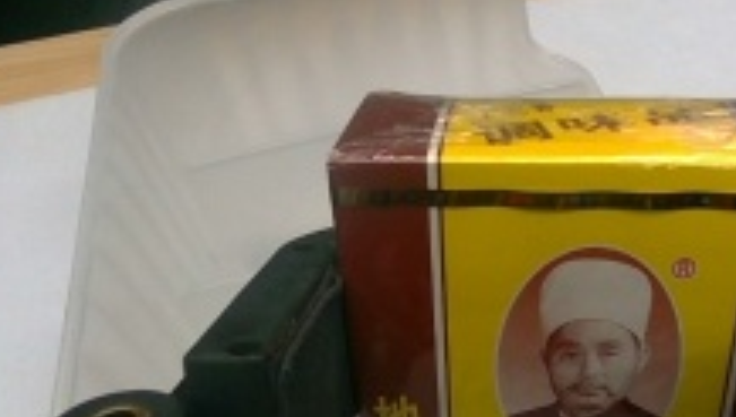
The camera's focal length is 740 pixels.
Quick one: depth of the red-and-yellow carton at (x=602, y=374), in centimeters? 8.2
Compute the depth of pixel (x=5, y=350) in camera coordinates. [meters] 0.275
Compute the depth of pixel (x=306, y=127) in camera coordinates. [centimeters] 26.8
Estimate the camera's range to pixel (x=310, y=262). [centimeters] 8.8
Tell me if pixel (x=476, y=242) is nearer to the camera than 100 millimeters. yep
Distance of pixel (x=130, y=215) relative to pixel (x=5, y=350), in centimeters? 11.2
